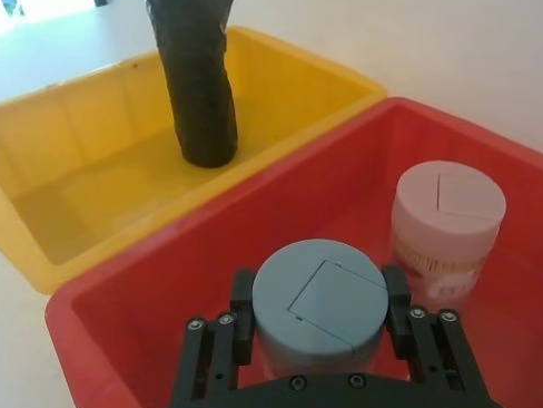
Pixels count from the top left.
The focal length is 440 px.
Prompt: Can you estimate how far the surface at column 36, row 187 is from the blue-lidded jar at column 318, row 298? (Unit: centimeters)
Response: 26.2 cm

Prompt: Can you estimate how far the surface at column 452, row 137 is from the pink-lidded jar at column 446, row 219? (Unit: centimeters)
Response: 9.7 cm

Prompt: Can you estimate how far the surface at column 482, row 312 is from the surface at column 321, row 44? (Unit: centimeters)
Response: 28.0 cm

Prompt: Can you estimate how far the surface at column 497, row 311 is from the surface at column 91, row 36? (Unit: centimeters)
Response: 53.2 cm

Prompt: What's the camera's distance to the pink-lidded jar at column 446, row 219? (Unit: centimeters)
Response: 18.4 cm

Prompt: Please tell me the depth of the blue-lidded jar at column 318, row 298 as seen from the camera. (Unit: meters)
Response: 0.159 m

